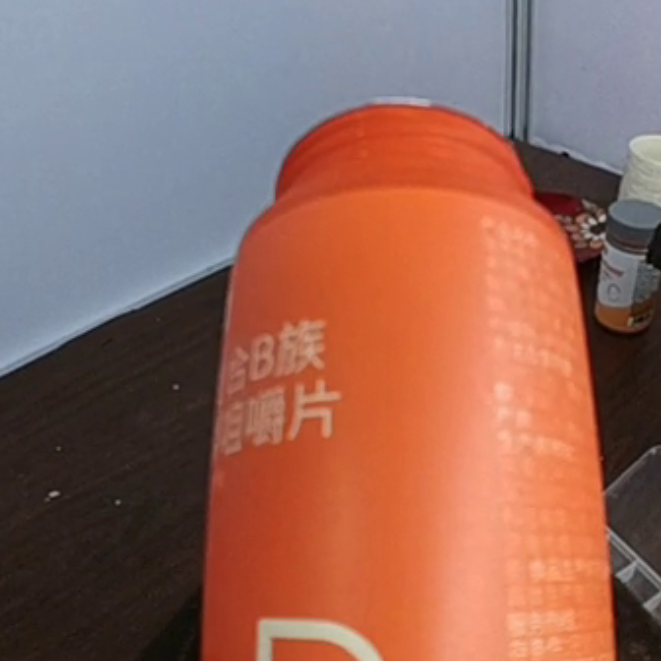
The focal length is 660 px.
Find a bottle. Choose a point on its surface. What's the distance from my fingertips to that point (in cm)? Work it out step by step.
Where the fingertips would meet: pixel (411, 615), depth ~ 9.3 cm
Bottle: pixel (628, 282), depth ~ 52.5 cm
Ahead = object depth - fingertip depth = 52.5 - 9.3 = 43.2 cm
Right of the fingertips ~ 18.4 cm
Down from the fingertips ~ -4.5 cm
Distance = sqrt(ahead**2 + right**2 + down**2) = sqrt(43.2**2 + 18.4**2 + (-4.5)**2) = 47.2 cm
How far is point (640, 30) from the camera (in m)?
0.793
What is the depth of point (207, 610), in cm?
6.6
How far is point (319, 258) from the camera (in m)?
0.075
